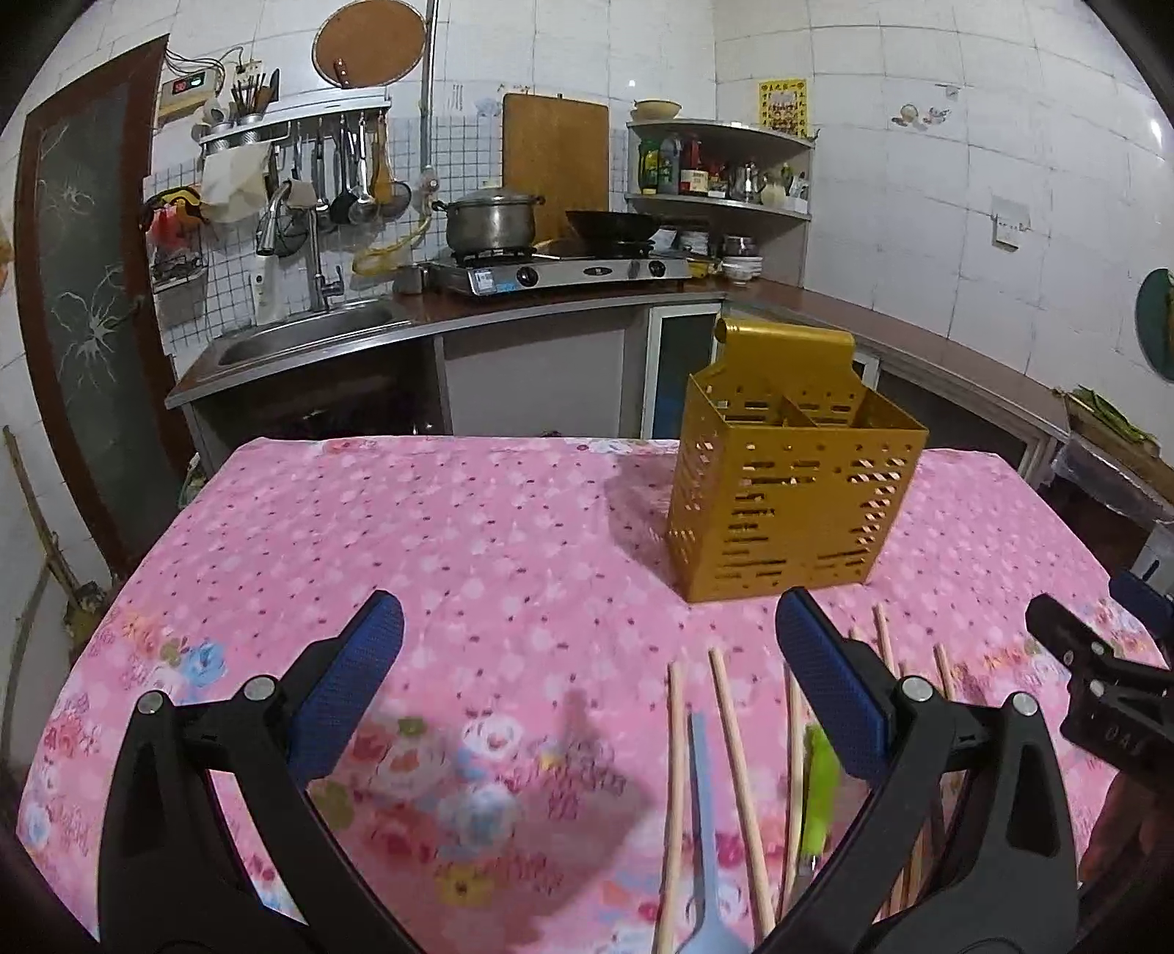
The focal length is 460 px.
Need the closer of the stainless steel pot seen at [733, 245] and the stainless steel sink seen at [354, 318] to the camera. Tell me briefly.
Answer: The stainless steel sink.
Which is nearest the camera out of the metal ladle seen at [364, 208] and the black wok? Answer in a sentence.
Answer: The metal ladle is closest.
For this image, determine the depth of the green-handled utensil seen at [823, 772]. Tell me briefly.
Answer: Estimated at 170 millimetres.
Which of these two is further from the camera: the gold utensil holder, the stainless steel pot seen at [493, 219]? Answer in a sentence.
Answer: I think the stainless steel pot.
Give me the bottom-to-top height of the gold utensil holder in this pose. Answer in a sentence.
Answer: Its top is 153 millimetres up.
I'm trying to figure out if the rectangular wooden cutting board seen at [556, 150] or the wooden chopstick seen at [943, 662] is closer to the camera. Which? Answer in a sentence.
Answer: The closer one is the wooden chopstick.
